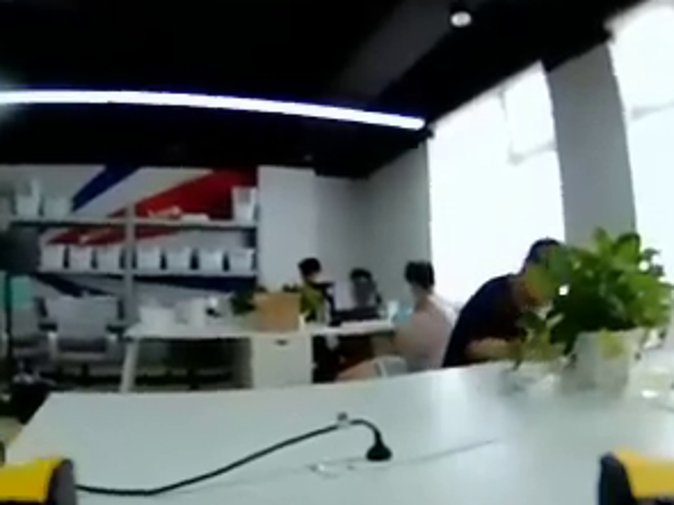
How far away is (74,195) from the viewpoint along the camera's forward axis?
4711 mm

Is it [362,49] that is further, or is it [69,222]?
[69,222]

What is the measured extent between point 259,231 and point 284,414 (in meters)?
4.479

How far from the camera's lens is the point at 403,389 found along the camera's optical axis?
3.760 feet

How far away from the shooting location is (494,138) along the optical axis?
3.721 m

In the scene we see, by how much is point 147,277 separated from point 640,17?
4.973m

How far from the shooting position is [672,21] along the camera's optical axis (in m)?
2.107

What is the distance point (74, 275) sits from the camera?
4540 millimetres

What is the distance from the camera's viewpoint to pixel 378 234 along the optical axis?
17.783ft

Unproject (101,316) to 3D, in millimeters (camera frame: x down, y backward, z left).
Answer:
(660, -4487, 2434)

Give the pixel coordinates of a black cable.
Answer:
(259,453)

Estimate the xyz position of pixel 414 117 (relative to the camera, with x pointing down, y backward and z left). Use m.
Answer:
(-1.248, -4.263, -0.718)

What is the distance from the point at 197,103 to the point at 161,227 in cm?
180.8

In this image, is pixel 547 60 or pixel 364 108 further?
pixel 364 108

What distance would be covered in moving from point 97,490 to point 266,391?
684mm

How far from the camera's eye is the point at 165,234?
16.299 ft

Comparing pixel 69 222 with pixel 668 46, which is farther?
pixel 69 222

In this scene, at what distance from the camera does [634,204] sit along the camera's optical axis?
2459 mm
